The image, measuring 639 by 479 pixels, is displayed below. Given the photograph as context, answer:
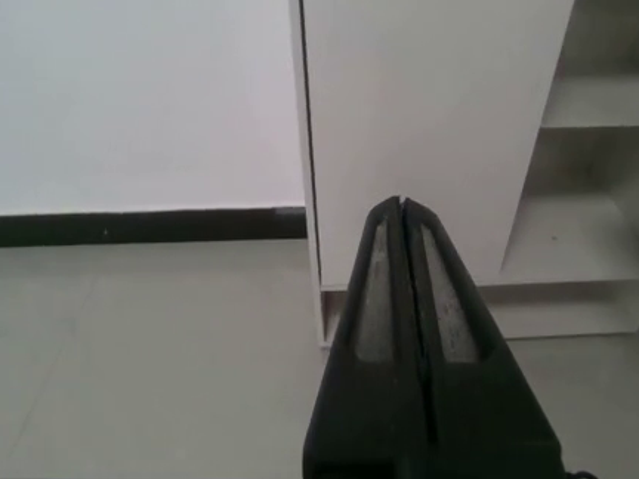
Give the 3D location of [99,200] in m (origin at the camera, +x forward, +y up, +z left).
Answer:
(0.764, 0.061, 0.336)

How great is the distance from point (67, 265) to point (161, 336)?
22.4 centimetres

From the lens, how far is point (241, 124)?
27.00 inches

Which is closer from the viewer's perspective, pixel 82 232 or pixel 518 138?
pixel 518 138

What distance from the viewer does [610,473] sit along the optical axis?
0.537 m

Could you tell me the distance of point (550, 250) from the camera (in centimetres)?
61.4

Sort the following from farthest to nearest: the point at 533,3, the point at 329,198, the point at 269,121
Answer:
the point at 269,121
the point at 329,198
the point at 533,3

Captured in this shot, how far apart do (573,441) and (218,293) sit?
525 millimetres

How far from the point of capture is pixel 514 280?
0.583 meters

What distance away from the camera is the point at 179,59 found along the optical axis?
24.88 inches

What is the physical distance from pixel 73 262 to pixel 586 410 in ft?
2.584

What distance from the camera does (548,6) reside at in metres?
0.368

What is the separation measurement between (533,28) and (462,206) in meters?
0.186

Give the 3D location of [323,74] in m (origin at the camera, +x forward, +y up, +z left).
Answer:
(0.402, 0.139, -0.003)

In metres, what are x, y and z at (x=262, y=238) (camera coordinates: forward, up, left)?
(0.803, 0.002, 0.093)

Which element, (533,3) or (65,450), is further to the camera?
(65,450)

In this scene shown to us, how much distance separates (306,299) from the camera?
0.724m

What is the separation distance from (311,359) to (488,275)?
26.2cm

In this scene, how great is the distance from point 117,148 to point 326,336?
15.80 inches

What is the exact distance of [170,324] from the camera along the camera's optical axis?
2.318 ft

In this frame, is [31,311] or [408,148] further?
[31,311]

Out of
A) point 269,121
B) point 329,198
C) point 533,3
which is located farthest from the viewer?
point 269,121

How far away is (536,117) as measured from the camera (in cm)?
43.2
